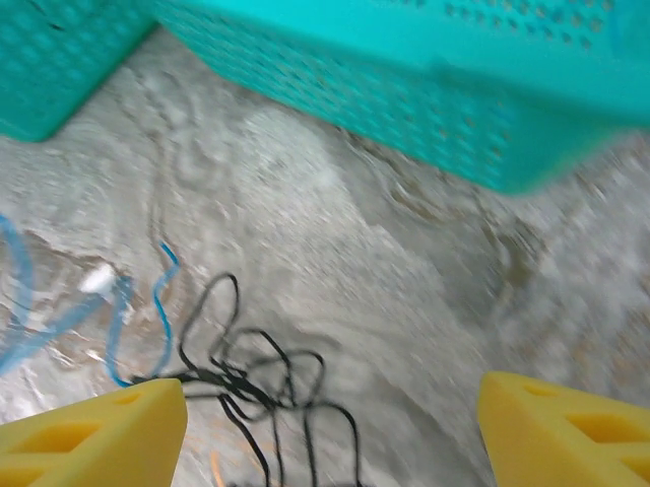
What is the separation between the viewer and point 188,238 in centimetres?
20.1

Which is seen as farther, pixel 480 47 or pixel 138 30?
pixel 138 30

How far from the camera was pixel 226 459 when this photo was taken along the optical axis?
0.513 ft

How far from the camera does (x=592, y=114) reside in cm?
7.0

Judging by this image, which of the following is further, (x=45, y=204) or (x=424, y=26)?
(x=45, y=204)

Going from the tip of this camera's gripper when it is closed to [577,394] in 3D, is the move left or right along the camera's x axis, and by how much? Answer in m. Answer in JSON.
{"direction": "right", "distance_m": 0.048}

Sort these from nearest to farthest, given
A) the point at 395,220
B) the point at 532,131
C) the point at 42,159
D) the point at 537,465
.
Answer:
the point at 537,465
the point at 532,131
the point at 395,220
the point at 42,159

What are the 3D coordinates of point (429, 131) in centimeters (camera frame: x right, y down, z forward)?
(3.7, -4.1, 14.2)

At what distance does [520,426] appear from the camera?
0.075 metres

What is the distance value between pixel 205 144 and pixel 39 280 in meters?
0.115

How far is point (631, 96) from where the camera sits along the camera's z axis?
6.6 cm

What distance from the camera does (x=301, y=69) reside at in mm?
149

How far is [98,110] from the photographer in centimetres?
25.4

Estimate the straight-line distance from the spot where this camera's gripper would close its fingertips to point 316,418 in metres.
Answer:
0.071

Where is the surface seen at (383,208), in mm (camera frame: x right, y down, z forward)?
(26, -16, 185)

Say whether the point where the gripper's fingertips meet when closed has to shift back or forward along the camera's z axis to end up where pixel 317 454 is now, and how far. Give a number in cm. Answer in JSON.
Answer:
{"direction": "forward", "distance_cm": 5.7}

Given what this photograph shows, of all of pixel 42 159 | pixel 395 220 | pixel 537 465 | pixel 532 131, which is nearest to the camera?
pixel 537 465

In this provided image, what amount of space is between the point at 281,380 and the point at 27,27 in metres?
0.218

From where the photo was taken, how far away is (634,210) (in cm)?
16.1

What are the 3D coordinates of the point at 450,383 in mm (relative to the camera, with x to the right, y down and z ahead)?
(47, 53, 151)

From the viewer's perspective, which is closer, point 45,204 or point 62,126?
point 45,204

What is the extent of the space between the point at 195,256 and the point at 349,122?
0.324 ft

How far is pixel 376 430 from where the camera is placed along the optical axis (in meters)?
0.149

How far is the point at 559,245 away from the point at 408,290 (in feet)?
0.210

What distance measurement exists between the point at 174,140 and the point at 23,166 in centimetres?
10.5

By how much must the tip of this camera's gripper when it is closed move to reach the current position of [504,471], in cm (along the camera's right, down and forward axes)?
(3.6, 1.3, -1.1)

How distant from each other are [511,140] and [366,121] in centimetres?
6.8
